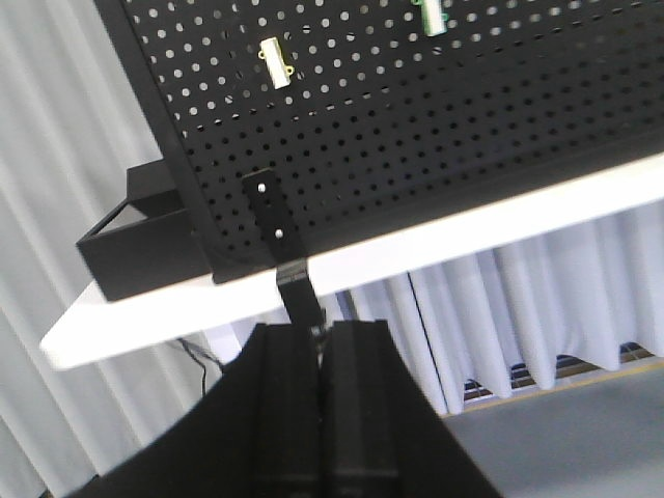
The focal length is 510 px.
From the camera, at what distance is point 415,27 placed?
1.326 ft

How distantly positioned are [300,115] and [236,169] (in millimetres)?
74

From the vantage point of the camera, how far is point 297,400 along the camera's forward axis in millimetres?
88

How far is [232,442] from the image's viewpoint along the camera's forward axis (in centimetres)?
7.5

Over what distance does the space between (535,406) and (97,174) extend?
3.983ft

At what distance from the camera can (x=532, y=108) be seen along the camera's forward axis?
427 mm

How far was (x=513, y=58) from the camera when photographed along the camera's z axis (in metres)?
0.414

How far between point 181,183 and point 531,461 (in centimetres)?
109.0

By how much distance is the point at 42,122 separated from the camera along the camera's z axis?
1131 mm

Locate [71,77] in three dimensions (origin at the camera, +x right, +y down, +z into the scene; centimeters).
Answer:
(-55.7, -33.5, 115.3)

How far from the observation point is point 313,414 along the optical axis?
0.085 m

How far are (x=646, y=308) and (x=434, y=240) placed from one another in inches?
42.26

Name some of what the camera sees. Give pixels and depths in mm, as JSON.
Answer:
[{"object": "black box", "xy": [140, 244], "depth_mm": 506}, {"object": "black clamp bracket", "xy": [278, 244], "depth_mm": 466}]

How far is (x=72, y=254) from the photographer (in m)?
1.256

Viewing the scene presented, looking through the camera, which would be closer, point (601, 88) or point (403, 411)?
point (403, 411)

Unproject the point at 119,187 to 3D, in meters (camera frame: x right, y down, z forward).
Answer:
(-0.484, -0.095, 1.243)

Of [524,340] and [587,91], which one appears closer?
[587,91]

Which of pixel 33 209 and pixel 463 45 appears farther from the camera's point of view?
pixel 33 209
